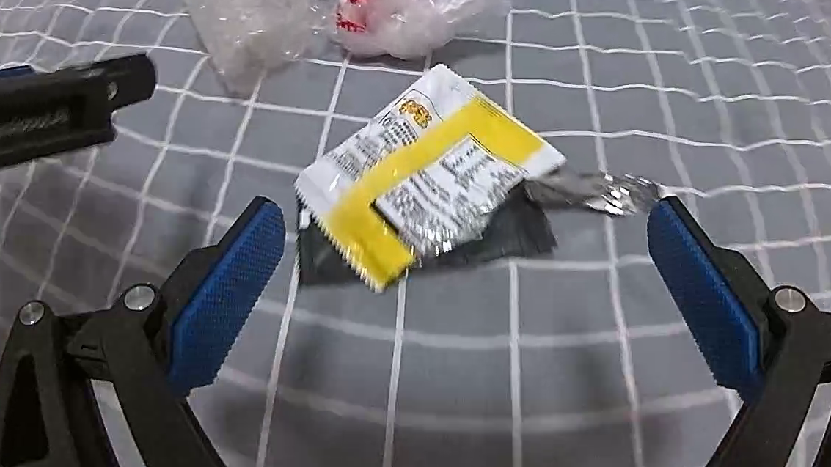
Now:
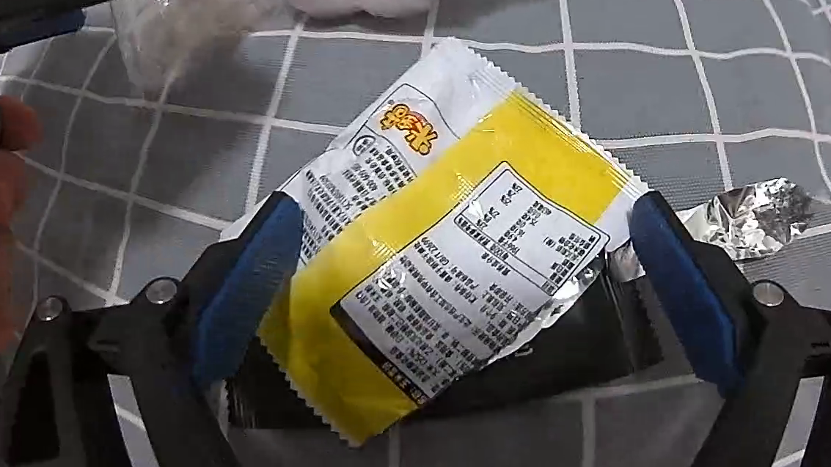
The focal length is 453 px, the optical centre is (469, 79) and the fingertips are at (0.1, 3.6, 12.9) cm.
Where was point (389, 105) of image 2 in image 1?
[403, 100]
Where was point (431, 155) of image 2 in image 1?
[427, 128]
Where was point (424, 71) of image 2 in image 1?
[424, 83]
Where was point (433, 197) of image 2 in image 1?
[428, 149]
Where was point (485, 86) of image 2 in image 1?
[460, 92]
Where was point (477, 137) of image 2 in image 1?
[454, 120]
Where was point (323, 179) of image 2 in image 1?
[365, 138]
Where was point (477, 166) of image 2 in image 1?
[453, 135]
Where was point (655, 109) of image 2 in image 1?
[558, 116]
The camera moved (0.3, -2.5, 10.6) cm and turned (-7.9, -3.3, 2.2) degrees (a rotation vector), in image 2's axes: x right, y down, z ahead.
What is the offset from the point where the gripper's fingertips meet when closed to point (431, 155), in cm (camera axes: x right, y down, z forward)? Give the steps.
In image 1: (427, 128)
Lens distortion: small
Without the rotation = (427, 128) rotated by (7.9, 3.3, -2.2) degrees = (454, 66)
Shift in y = 66 - 155 = -89 px
Pixels from centre = 66 - 79 = -13 px
Depth = (focal length · move down - pixels from centre · move ahead) / shift = (453 · (-2.5) - (-13) · 10.6) / (-89) = (-1132.5 - (-137.8)) / (-89) = -994.7 / (-89) = 11.2 cm
Right of the camera = (x - centre x) · depth / focal length = (431 - 469) · 11.2 / 453 = -0.9 cm
Down from the camera = (y - centre y) · depth / focal length = (155 - 79) · 11.2 / 453 = 1.9 cm
Offset = (right, down, depth) - fingertips = (-0.9, 1.9, 11.2) - (0.1, 3.6, 12.9) = (-1.0, -1.7, -1.7) cm
Between the fingers? no
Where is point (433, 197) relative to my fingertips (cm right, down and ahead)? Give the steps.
In image 1: (428, 149)
Lens distortion: small
Without the rotation = (428, 149) rotated by (7.9, 3.3, -2.2) degrees = (456, 87)
Shift in y = 87 - 197 = -110 px
Pixels from centre = 87 - 79 = 8 px
Depth = (focal length · move down - pixels from centre · move ahead) / shift = (453 · (-2.5) - 8 · 10.6) / (-110) = (-1132.5 - 84.8) / (-110) = -1217.3 / (-110) = 11.1 cm
Right of the camera = (x - centre x) · depth / focal length = (433 - 469) · 11.1 / 453 = -0.9 cm
Down from the camera = (y - centre y) · depth / focal length = (197 - 79) · 11.1 / 453 = 2.9 cm
Offset = (right, down, depth) - fingertips = (-0.9, 2.9, 11.1) - (0.1, 3.6, 12.9) = (-1.0, -0.7, -1.8) cm
Between the fingers? maybe
